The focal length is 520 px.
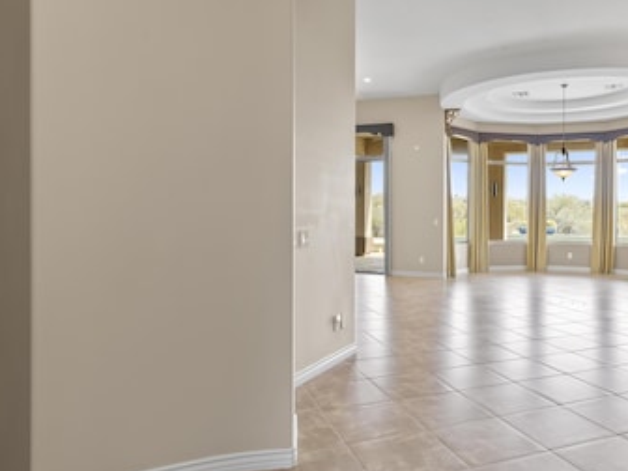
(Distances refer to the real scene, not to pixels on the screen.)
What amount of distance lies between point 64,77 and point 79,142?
27 cm

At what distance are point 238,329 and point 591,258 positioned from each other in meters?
10.2

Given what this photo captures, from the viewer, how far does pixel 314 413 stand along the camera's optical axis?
3.37 meters

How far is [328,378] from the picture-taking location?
4.07m

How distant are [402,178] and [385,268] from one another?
1806 mm

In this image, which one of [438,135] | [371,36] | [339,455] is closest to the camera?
[339,455]

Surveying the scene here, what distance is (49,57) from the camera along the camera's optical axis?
227cm

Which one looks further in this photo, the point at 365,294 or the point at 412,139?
the point at 412,139

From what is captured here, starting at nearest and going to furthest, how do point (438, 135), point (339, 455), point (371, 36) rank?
point (339, 455)
point (371, 36)
point (438, 135)

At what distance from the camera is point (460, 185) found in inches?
426

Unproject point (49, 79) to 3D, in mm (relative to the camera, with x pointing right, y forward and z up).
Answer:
(-1042, 2273, 638)

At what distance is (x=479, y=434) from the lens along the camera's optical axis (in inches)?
115

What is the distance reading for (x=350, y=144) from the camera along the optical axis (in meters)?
4.63

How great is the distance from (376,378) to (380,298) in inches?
149

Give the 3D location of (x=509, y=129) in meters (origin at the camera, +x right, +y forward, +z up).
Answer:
(4.34, 10.81, 2.33)

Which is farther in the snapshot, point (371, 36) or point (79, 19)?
point (371, 36)

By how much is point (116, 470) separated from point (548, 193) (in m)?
10.5

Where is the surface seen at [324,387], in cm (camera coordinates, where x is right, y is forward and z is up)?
(11, 385, -110)

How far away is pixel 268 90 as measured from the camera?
2.62 meters

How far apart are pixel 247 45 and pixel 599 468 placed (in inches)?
107

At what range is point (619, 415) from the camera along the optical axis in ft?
10.0

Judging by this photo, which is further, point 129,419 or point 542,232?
point 542,232

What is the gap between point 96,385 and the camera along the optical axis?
2.44m
